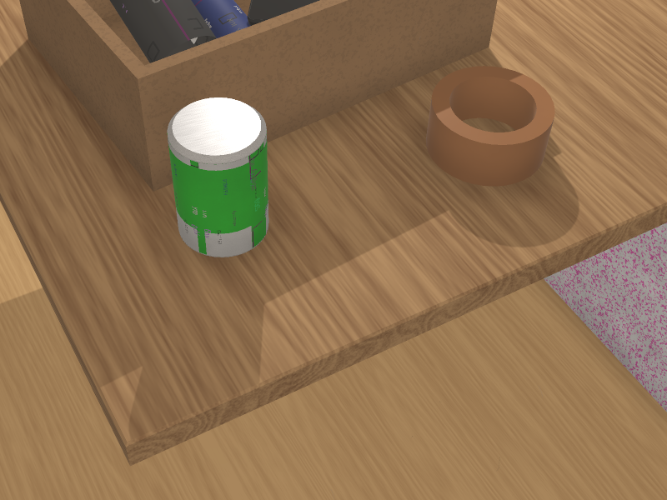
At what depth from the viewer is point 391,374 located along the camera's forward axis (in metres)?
1.495

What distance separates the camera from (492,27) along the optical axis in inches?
38.70

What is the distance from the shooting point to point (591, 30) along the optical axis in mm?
1027

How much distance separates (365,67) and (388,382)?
686 millimetres

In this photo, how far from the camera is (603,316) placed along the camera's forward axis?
1522mm

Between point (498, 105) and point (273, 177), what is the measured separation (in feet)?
0.728

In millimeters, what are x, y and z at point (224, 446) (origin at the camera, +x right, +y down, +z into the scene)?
(-154, 278, 1403)

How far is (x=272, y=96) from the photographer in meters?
0.858

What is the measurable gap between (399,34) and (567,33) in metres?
0.215

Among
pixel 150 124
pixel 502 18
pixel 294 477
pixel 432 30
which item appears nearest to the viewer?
pixel 150 124

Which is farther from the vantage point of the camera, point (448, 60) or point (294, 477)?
point (294, 477)

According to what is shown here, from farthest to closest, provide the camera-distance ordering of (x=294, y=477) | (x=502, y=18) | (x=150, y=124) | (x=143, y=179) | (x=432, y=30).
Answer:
1. (x=294, y=477)
2. (x=502, y=18)
3. (x=432, y=30)
4. (x=143, y=179)
5. (x=150, y=124)

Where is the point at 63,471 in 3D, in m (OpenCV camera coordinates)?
(-0.372, 0.305, 1.368)

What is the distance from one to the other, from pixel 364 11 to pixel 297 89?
0.293 ft

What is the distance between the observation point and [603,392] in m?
1.487

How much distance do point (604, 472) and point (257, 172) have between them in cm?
86.7

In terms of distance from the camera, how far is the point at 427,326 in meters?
0.784

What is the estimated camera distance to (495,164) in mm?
845

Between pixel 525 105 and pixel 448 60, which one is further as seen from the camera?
pixel 448 60

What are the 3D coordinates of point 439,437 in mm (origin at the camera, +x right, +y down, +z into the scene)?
(153, 269, 1424)

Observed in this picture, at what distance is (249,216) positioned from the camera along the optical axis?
0.771 m

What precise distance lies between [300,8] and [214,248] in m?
0.215
